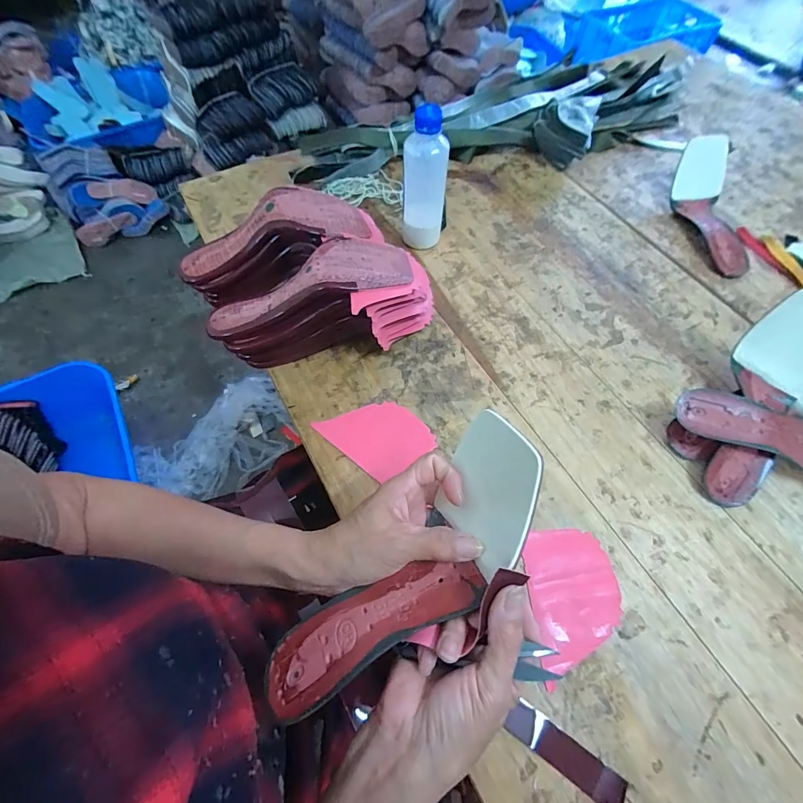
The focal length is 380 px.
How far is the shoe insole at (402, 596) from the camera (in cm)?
26.7
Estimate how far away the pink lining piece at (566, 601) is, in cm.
36.4
